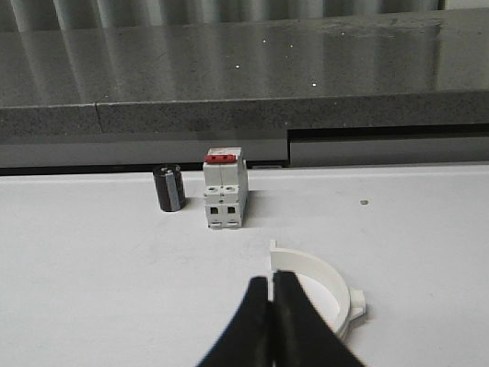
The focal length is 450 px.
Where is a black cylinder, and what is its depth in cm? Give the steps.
Position in the image: (167, 173)
Edges: (165, 164), (174, 210)
Apparent span = √((174 - 165)² + (210 - 164)²) = 47 px
True span ≈ 5.2 cm
Depth = focal length × true span / apparent span = 450 × 5.2 / 47 = 49.8 cm
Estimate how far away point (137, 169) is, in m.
0.599
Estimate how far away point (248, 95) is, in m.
0.540
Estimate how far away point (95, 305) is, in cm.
38.0
